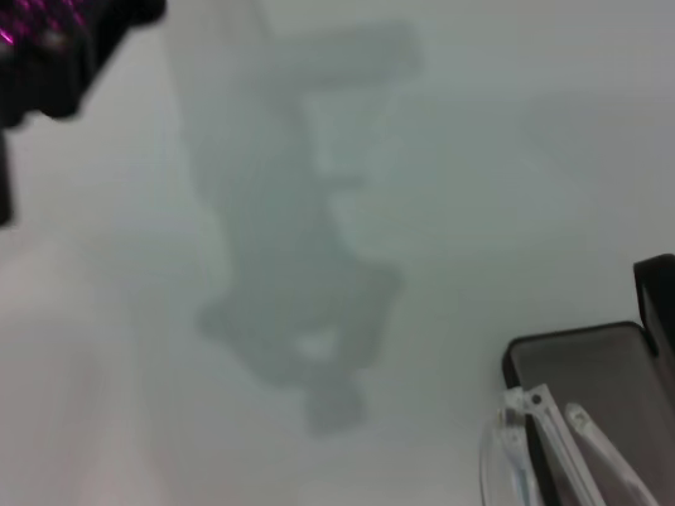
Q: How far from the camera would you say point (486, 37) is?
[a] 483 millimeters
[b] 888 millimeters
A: [a] 483 millimeters
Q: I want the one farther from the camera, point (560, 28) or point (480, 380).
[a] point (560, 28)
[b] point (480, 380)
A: [a] point (560, 28)
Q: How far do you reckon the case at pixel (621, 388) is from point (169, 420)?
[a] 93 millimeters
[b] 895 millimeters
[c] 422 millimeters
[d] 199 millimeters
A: [d] 199 millimeters
